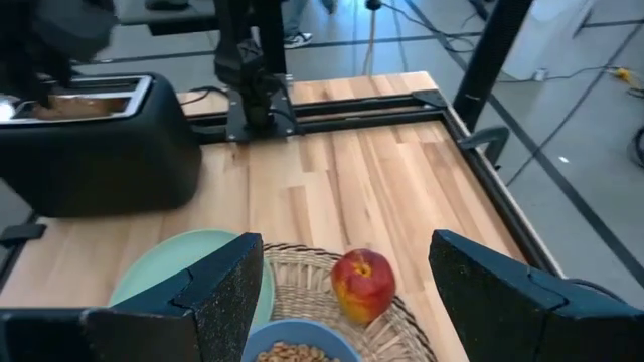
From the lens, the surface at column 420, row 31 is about 113.1 inches away.
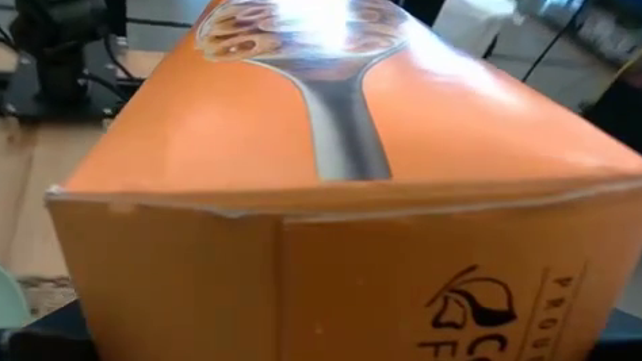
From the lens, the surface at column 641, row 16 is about 164.6 inches away.
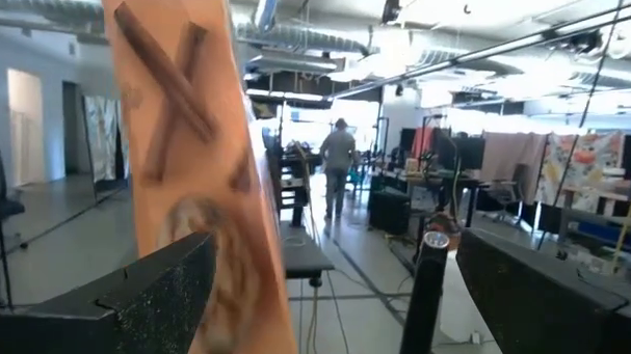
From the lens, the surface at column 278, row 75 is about 231.9 inches away.
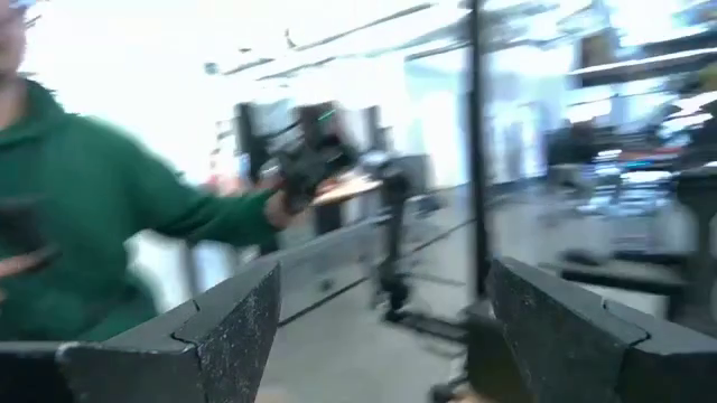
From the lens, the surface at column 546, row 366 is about 3.1 inches away.
